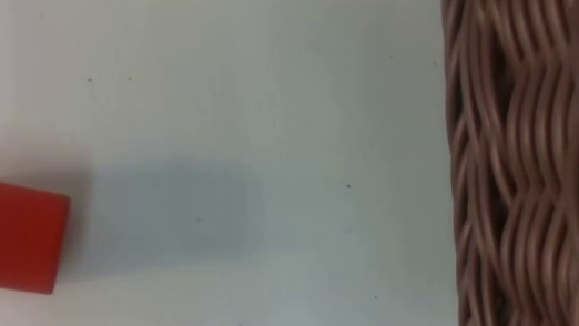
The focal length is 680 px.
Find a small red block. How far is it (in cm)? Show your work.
Pixel: (12, 233)
Edge pixels: (3, 288), (20, 186)
Size in the image = √((20 - 3)² + (288 - 186)²) = 103 px
Physical size ≈ 3.0 cm
Depth = focal length · physical size / size in the image = 680 · 3.0 / 103 = 19.8 cm
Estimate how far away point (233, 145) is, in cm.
25.9
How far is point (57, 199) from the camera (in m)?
0.207
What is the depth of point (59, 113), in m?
0.230
